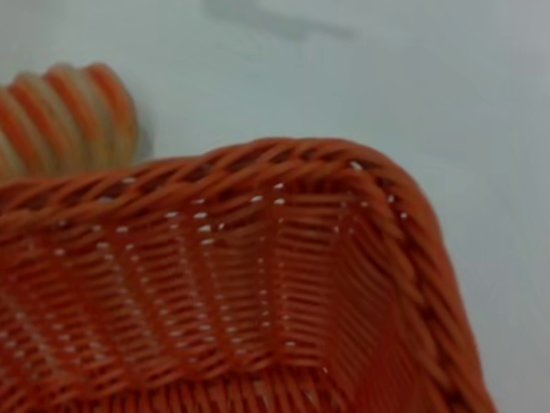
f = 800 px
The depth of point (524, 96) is 50.3 centimetres.
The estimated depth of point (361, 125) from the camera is 46.0 centimetres.
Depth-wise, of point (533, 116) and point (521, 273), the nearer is point (521, 273).
